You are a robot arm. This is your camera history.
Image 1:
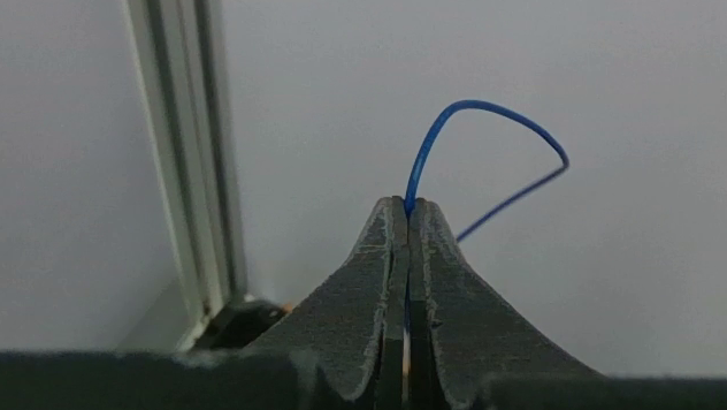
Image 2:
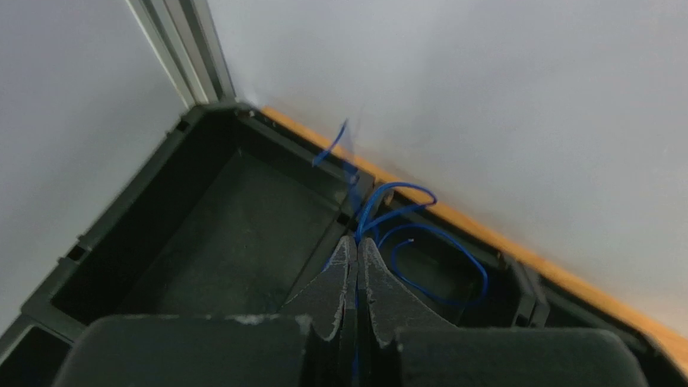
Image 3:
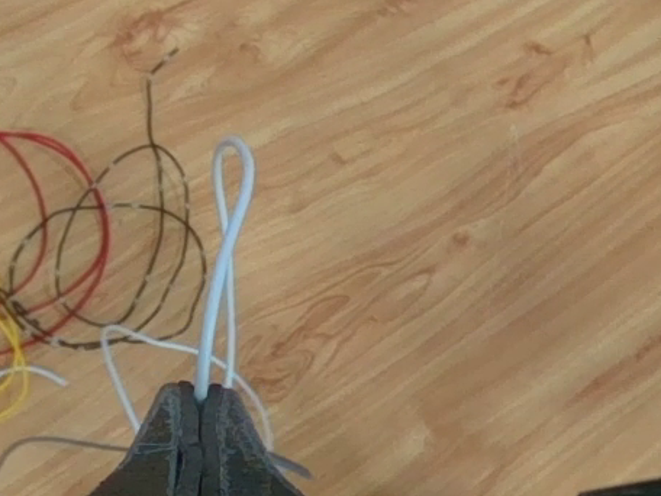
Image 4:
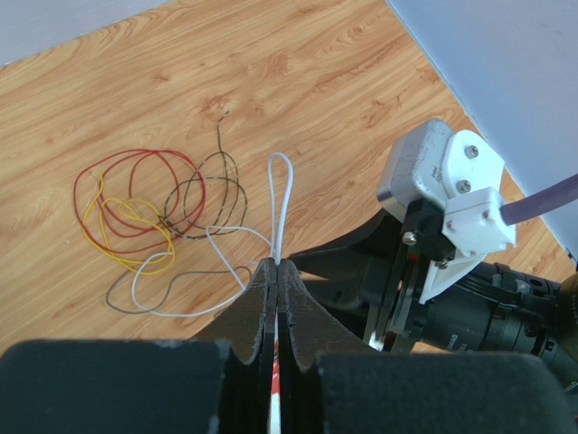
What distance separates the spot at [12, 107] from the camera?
41.3 cm
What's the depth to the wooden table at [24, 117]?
41.5 cm
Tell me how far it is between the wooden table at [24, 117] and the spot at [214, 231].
24.0 cm
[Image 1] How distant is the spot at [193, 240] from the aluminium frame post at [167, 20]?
17.1 cm
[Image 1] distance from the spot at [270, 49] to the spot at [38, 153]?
11.7 cm
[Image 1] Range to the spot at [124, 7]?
36.0 cm
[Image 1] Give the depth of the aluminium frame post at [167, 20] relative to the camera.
36.2 cm
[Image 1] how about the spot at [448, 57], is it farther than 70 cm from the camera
No
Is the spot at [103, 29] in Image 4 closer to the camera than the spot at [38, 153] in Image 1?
No
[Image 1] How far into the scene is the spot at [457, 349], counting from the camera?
8.0 cm
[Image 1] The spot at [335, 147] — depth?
39.3 cm
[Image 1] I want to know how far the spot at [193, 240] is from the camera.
49.2 cm
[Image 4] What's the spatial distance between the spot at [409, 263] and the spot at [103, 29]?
46.7 cm
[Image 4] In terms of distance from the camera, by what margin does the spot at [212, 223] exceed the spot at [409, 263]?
26.0 cm
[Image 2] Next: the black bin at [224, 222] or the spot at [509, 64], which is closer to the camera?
The spot at [509, 64]
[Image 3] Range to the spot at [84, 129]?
47.1 cm
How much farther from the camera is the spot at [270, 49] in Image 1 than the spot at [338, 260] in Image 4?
11.9 cm
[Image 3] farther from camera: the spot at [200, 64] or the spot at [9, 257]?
The spot at [200, 64]
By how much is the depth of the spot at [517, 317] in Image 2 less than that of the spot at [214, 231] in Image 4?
23.5 cm
